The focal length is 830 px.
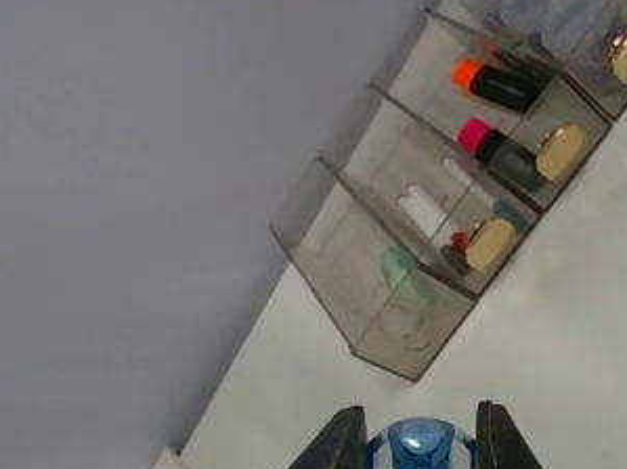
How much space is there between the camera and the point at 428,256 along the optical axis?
1.845ft

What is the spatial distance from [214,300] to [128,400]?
0.128 meters

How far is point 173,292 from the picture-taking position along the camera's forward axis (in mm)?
822

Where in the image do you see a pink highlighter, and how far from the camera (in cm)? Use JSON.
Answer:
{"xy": [506, 143], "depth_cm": 53.6}

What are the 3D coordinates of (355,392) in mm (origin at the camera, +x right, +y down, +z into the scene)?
(33, 124, 646)

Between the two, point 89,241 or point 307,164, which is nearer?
point 89,241

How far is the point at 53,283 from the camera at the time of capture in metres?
0.778

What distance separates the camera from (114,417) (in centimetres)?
83.4

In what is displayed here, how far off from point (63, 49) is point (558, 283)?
0.448 metres

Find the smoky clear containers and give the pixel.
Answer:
(330, 252)

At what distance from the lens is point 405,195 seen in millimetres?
703

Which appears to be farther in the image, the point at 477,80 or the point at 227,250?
the point at 227,250

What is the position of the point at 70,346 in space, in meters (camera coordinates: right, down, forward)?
(-0.220, 0.105, 0.799)

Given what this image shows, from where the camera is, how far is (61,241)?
770 millimetres

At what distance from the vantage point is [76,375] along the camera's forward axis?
80.8 cm

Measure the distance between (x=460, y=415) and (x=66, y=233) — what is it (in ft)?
1.316

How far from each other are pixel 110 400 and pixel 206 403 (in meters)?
0.095

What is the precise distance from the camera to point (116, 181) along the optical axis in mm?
774
